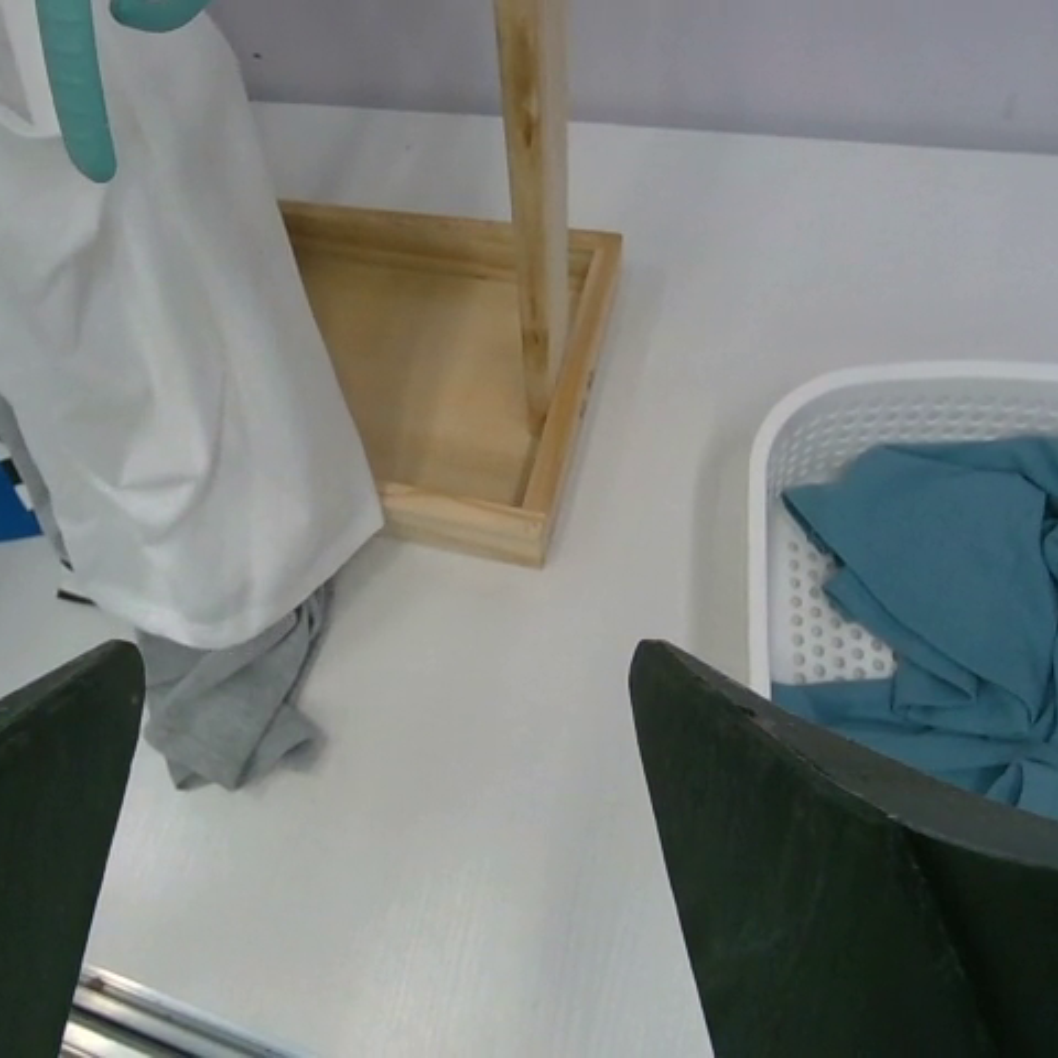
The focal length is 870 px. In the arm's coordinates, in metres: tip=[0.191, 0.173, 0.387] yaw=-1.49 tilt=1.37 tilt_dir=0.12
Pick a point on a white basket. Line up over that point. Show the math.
White basket: pixel (849, 413)
Going straight down, the gripper lands at: (518, 888)
Error right in the image ~ 0.211 m
Error up in the image ~ 0.244 m
Image right, in the arm's axes = (cos(yaw), sin(yaw)) = (cos(-1.49), sin(-1.49)) = (0.081, -0.997)
Image up, in the arm's axes = (-sin(yaw), cos(yaw)) = (0.997, 0.081)
Move = error right * image right + error up * image up = 0.211 * (0.081, -0.997) + 0.244 * (0.997, 0.081) = (0.260, -0.191) m
Goal = tip + move = (0.191, 0.173) + (0.260, -0.191) = (0.451, -0.018) m
Length of the move = sqrt(0.260**2 + (-0.191)**2) = 0.323 m
Lined up before the move (within 0.02 m)? 0.323 >= 0.02, so no
